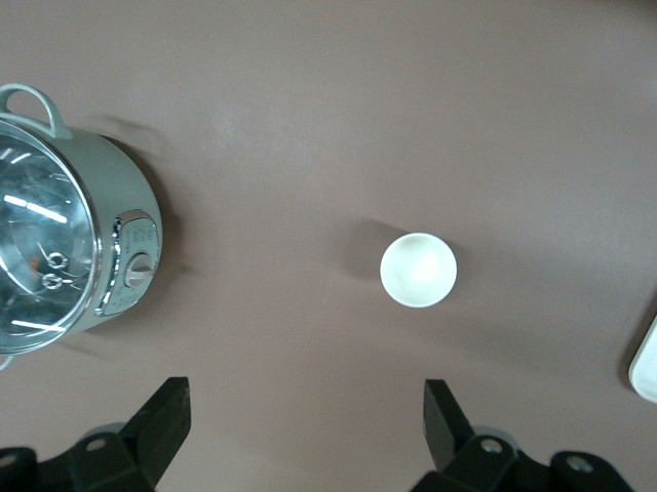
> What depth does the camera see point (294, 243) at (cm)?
The camera is 50.3 cm from point (294, 243).
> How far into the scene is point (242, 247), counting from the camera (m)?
Somewhere near 0.510 m.
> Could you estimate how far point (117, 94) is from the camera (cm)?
49.7 cm or so.
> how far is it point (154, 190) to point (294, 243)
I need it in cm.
19.4 cm
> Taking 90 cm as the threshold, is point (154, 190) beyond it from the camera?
No.
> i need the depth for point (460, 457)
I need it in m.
About 0.103 m.
